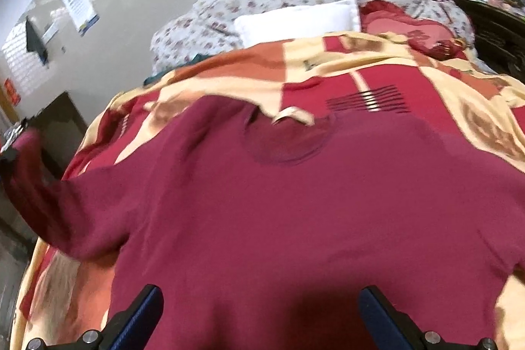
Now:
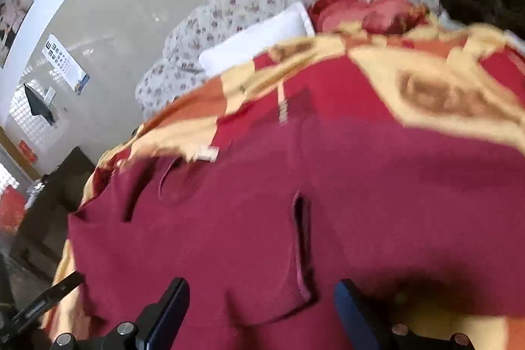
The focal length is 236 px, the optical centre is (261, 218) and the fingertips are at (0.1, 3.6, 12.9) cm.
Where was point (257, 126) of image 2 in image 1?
[338, 105]
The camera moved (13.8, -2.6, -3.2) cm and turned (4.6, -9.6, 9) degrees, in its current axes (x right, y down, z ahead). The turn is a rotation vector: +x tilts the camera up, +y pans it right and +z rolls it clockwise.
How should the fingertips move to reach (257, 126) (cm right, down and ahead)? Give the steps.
Match in image 1: (338, 105)
Lens distortion: too large to triangulate
Estimated depth: about 31.5 cm
Right of the camera: about -0.6 cm
Down from the camera: about -12.9 cm
From the fingertips = (right, down, depth) - fingertips = (-0.6, -12.9, 31.5) - (0.1, 3.6, 12.9) = (-0.7, -16.5, 18.6) cm
Between the fingers? no
